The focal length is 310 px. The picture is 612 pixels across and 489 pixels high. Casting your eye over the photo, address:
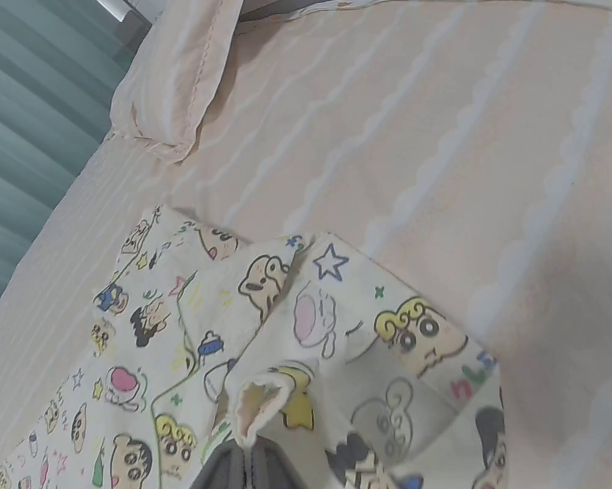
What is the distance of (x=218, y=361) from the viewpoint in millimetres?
193

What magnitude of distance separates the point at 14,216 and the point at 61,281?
108.2 cm

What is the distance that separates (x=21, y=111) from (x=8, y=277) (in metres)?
0.833

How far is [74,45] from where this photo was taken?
1.076 meters

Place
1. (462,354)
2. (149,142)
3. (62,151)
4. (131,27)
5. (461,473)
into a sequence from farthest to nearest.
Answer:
1. (62,151)
2. (131,27)
3. (149,142)
4. (462,354)
5. (461,473)

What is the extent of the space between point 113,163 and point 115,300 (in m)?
0.548

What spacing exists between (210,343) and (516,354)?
18.2 cm

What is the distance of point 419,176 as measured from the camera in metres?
0.218

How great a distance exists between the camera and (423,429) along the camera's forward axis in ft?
0.409

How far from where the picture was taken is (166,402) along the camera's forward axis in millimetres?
184

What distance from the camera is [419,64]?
281 millimetres

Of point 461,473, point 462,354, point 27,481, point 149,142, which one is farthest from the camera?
point 149,142

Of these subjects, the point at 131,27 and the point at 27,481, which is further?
the point at 131,27

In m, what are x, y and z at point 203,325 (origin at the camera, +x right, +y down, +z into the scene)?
(-0.071, 0.057, 0.209)

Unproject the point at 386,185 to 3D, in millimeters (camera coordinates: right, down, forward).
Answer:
(57, -42, 227)

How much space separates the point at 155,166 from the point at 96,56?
4.112 ft

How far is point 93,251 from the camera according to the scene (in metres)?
0.462

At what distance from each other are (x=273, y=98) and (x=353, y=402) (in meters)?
0.357

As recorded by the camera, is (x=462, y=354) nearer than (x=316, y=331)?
Yes

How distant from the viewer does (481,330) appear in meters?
0.150

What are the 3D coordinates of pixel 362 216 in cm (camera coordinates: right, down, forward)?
(3.9, -1.9, 22.0)

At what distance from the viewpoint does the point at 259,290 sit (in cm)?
21.2
